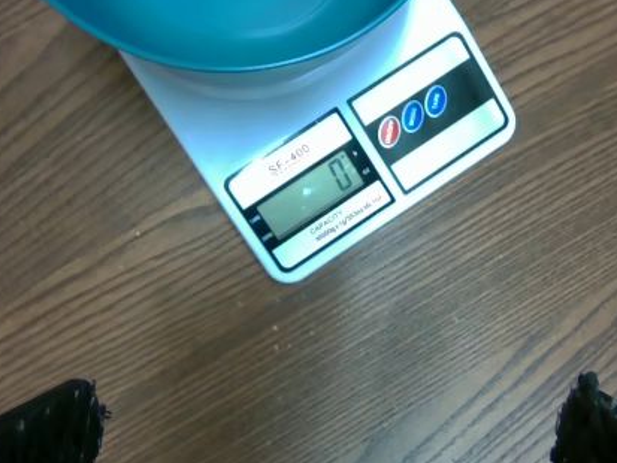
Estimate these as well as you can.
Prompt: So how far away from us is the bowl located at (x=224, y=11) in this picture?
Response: Estimated at 9.2 inches.

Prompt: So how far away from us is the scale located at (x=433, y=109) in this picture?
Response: Estimated at 9.6 inches.

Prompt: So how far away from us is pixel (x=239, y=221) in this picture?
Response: Estimated at 9.6 inches.

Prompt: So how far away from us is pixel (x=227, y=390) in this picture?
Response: Estimated at 10.3 inches.

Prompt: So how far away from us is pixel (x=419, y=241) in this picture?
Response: Estimated at 10.3 inches.

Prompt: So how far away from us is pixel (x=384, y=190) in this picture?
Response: Estimated at 9.7 inches.

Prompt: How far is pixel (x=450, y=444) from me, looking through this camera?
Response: 10.3 inches from the camera.

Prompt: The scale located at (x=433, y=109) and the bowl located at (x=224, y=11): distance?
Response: Around 4.4 inches.

